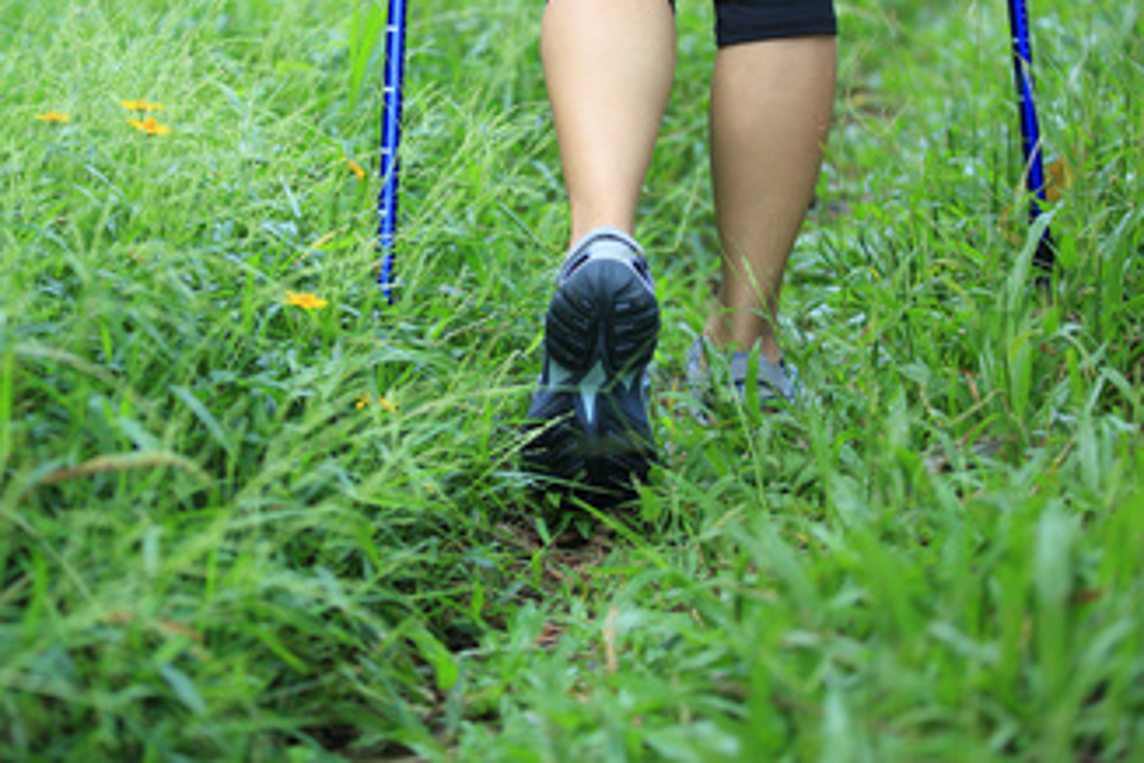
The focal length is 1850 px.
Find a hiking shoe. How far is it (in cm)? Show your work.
Position in the image: (596, 372)
Edges: (585, 498), (610, 229)
Size in pixels = sqrt((610 - 585)^2 + (498 - 229)^2) = 270 px
Actual size ≈ 25.0 cm
Depth = focal length * actual size / size in pixels = 1850 * 25.0 / 270 = 171.3 cm
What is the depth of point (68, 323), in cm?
161.3
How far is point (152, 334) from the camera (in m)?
1.612
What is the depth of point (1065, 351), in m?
1.811
